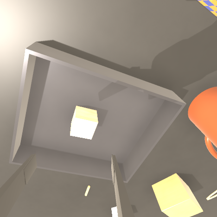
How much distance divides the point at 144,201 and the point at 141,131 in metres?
0.281

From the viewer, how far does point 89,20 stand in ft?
0.702

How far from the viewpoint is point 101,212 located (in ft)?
1.599

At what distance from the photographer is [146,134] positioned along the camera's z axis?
0.318 m

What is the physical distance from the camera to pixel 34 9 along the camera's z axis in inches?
7.79

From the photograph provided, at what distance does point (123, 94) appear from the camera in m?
0.278

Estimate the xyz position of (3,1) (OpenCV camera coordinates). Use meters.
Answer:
(-0.130, -0.133, 0.189)

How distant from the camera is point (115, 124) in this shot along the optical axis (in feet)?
1.017

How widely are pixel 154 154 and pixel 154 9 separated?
0.290 metres

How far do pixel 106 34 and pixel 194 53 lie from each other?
143 millimetres

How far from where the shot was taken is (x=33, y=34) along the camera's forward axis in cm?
21.2

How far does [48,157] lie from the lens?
12.16 inches

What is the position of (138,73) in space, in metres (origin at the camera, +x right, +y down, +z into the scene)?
(0.048, -0.057, 0.264)

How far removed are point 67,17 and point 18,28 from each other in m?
0.067
